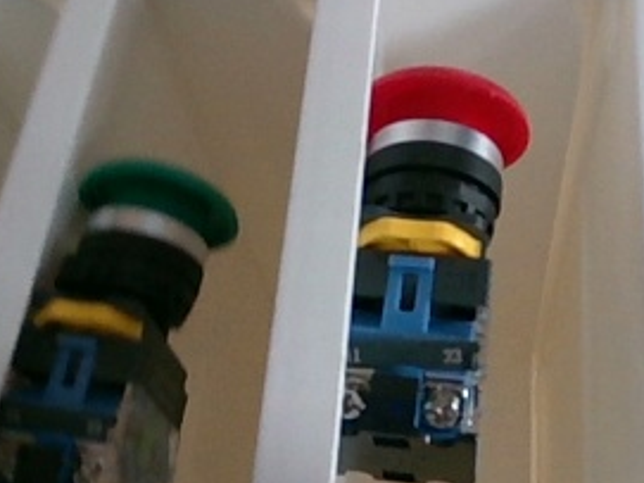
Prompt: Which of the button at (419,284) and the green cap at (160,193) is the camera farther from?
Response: the green cap

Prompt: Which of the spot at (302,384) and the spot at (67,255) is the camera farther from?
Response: the spot at (67,255)

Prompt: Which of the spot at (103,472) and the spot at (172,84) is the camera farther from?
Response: the spot at (172,84)

